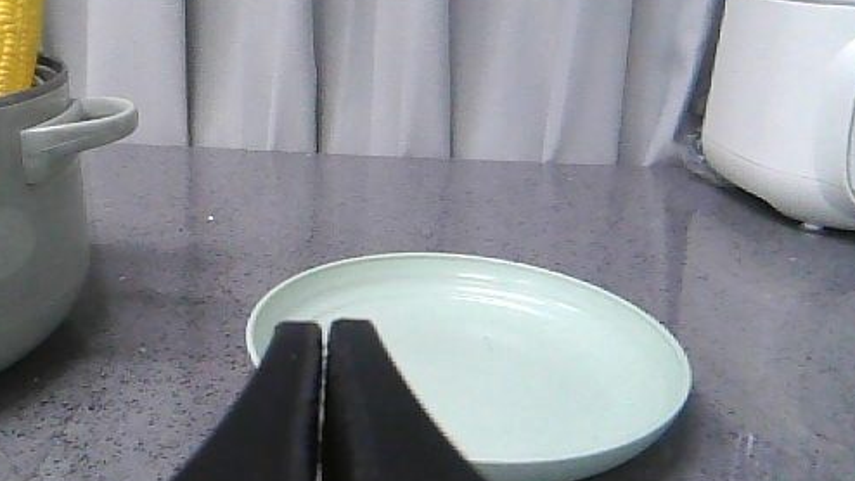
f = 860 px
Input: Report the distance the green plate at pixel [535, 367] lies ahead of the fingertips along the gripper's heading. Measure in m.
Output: 0.247 metres
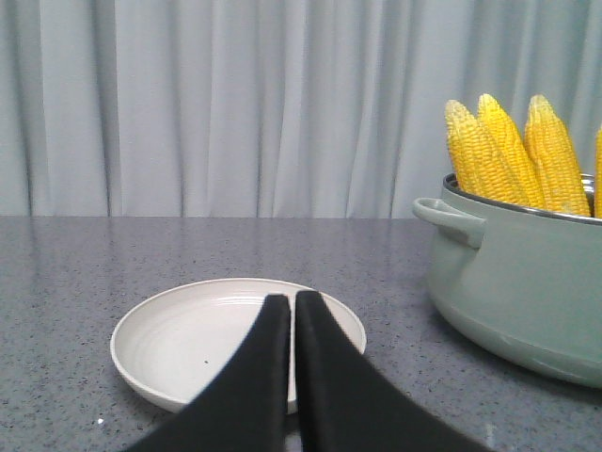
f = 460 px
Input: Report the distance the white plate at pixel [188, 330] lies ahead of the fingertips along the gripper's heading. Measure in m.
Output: 0.235 metres
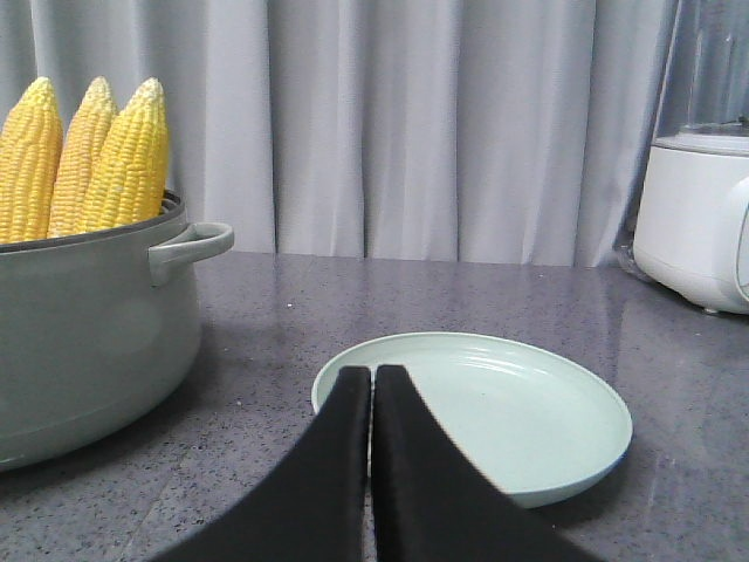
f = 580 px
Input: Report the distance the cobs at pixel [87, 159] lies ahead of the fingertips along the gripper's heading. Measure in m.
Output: 0.331 metres
